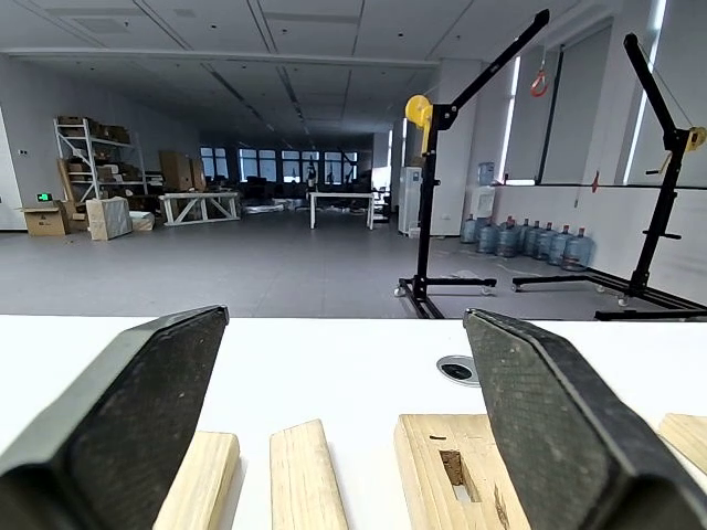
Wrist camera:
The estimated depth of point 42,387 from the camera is 0.304 m.
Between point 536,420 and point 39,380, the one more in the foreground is point 536,420.
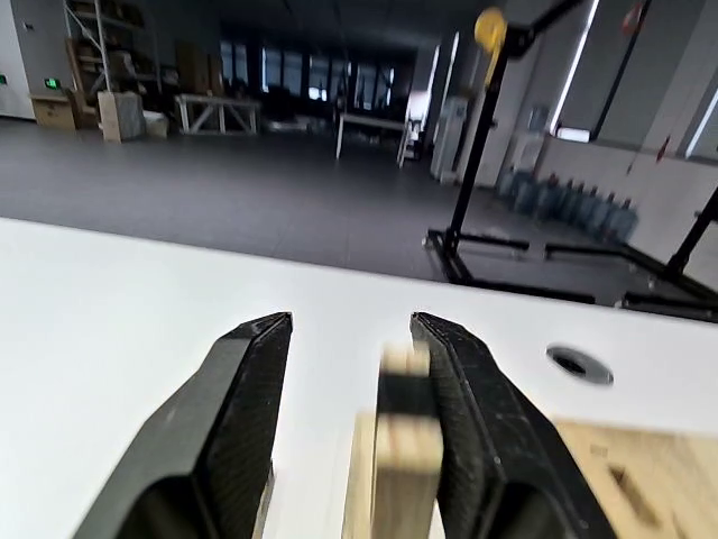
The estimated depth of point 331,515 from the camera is 0.183 m.
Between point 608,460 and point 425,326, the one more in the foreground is point 425,326.
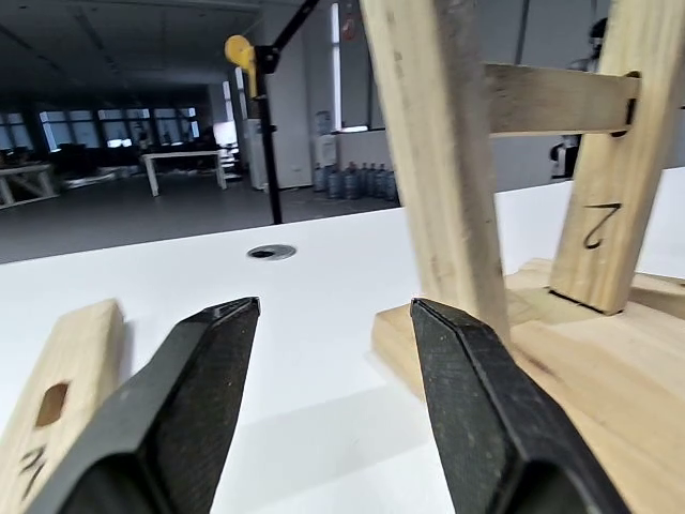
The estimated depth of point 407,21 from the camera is 0.105 m.
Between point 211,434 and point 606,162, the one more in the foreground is point 211,434.
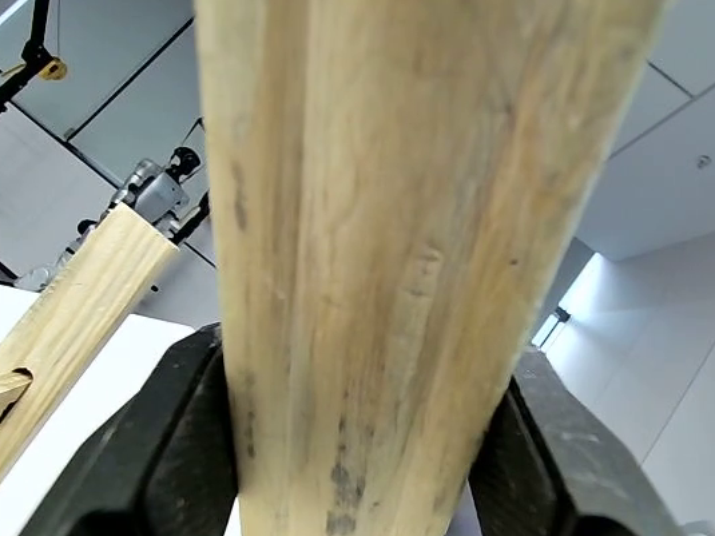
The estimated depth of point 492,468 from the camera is 0.065 m.
